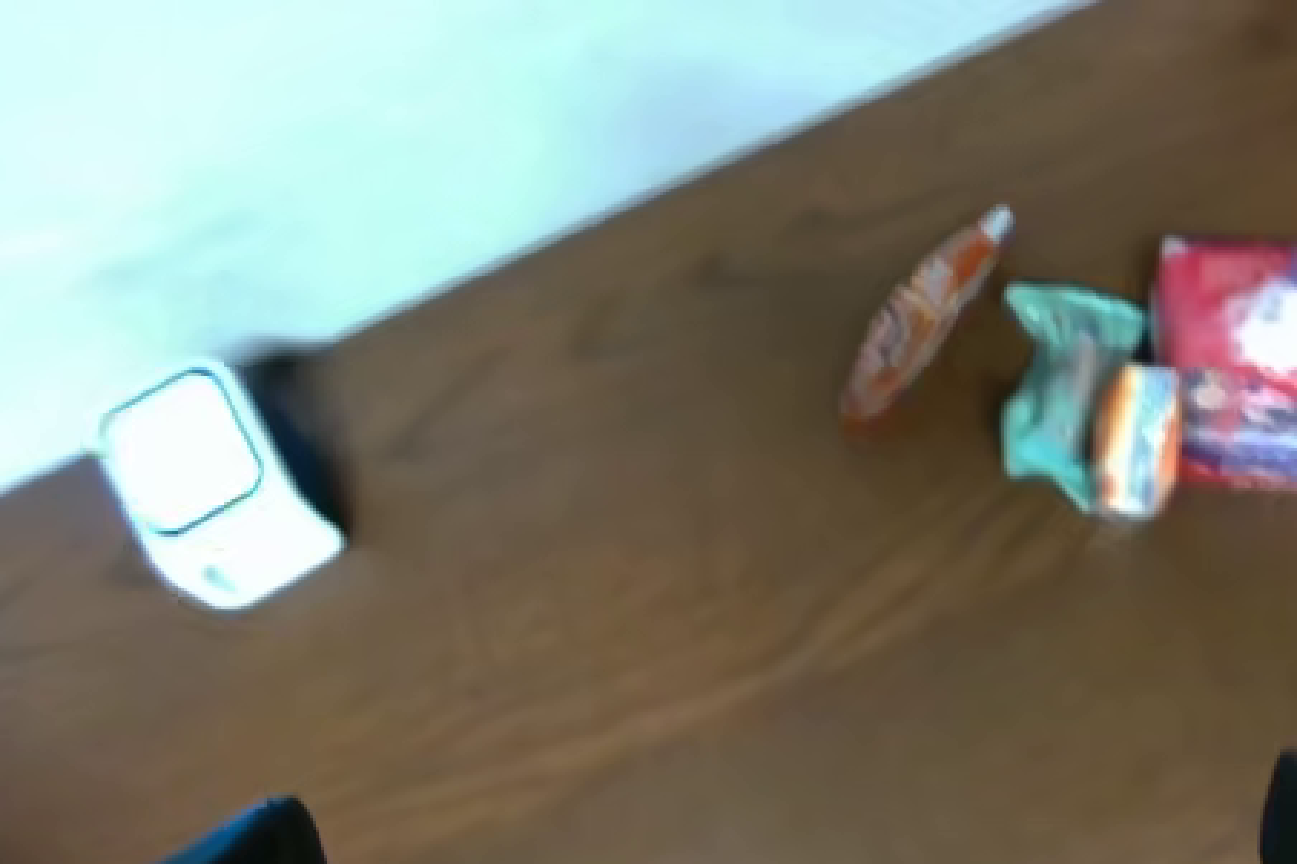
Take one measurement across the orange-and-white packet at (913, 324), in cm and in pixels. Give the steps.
Actual span ≈ 15.1 cm
Edge pixels: (846, 425), (988, 212)
Apparent span = √((988 − 846)² + (425 − 212)²) = 256 px
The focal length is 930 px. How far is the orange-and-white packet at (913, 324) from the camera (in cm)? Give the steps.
Distance = focal length × actual span / apparent span = 930 × 15.1 / 256 = 54.9 cm
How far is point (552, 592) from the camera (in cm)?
53.9
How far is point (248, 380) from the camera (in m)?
0.64
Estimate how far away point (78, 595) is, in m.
0.59
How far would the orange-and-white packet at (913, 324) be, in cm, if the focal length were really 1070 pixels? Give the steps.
Distance = focal length × actual span / apparent span = 1070 × 15.1 / 256 = 63.1 cm
